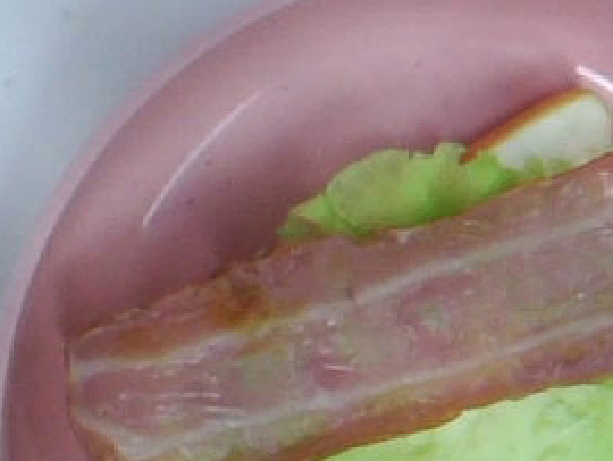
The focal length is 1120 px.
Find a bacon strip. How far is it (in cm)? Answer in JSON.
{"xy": [328, 346], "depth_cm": 22.5}
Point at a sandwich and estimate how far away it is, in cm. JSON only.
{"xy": [432, 425], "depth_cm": 23.5}
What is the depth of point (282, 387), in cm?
22.4
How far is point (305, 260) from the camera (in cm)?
22.6
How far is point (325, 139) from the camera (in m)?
0.25
